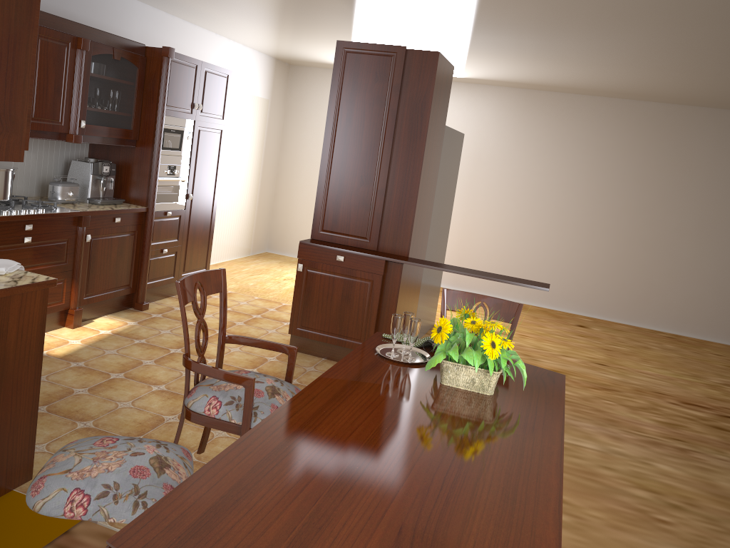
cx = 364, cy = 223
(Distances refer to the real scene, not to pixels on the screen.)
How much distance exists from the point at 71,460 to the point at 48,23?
318cm

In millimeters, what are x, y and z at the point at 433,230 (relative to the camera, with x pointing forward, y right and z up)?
(5025, 549, -58)

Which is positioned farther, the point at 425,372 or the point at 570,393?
the point at 570,393

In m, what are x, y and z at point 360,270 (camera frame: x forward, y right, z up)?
(4.24, -0.03, -0.31)

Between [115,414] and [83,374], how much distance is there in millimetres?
562

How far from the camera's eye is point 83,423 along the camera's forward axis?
3.01m

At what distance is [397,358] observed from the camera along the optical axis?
2.23 meters

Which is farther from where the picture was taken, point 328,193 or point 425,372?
point 328,193

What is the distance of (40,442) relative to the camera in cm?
278

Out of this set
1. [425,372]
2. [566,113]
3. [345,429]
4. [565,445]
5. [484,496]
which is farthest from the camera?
[566,113]

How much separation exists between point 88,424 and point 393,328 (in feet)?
5.62

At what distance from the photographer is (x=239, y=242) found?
25.0ft

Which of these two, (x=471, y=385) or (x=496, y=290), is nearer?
(x=471, y=385)

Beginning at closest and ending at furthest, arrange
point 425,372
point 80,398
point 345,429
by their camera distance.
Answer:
1. point 345,429
2. point 425,372
3. point 80,398

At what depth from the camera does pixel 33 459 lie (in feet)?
8.15

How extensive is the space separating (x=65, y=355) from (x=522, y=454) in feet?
10.3

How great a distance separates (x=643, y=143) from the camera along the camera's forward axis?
6893 mm

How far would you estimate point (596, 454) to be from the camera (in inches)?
138

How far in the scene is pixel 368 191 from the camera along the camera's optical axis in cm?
436

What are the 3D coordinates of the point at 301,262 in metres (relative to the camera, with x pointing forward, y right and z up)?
(4.37, -0.44, -0.27)

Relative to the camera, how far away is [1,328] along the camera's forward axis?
2230mm

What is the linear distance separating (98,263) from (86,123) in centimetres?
99

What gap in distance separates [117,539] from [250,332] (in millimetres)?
3756
